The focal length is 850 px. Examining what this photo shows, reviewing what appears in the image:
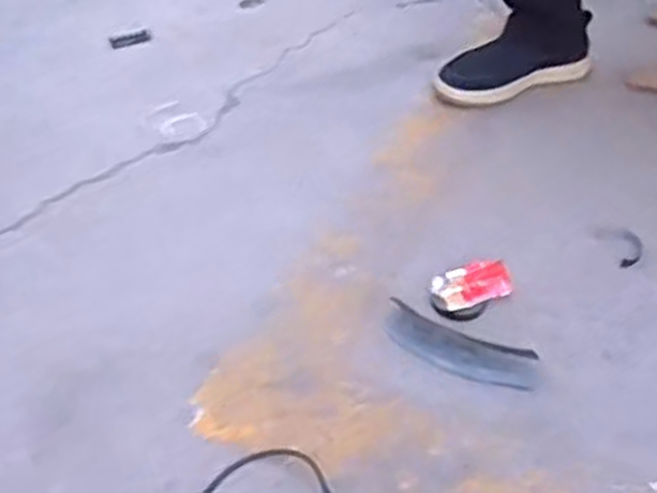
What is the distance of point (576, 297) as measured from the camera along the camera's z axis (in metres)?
1.017

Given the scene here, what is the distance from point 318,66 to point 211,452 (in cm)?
75.0

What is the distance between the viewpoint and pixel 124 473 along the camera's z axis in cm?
85.8

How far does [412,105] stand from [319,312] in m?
0.471

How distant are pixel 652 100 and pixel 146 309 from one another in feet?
2.684

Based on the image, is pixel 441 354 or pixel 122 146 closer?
pixel 441 354

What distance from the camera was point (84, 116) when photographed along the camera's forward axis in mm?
1330

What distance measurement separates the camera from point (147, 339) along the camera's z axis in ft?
3.349

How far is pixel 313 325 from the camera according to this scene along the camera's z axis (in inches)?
38.45

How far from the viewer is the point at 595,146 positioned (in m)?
1.211

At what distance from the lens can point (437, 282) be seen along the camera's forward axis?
1009 mm

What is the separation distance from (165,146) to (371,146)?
0.302 meters

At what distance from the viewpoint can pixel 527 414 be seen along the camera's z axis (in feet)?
2.890

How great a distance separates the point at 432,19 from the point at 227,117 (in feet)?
1.467

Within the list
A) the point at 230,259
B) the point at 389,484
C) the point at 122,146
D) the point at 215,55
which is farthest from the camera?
the point at 215,55

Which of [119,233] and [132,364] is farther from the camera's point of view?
[119,233]

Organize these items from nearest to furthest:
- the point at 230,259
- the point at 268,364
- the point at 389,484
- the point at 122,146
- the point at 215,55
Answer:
the point at 389,484, the point at 268,364, the point at 230,259, the point at 122,146, the point at 215,55

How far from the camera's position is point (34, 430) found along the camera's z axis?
896 millimetres

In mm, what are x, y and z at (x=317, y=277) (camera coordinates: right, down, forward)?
(-12, 37, 1036)

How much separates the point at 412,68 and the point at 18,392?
2.621 ft

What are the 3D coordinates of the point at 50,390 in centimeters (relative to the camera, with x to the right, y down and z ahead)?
(-29.9, 15.6, 93.8)

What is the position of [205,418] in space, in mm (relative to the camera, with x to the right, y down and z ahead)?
(-128, 179, 894)

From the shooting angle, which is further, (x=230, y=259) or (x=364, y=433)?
(x=230, y=259)
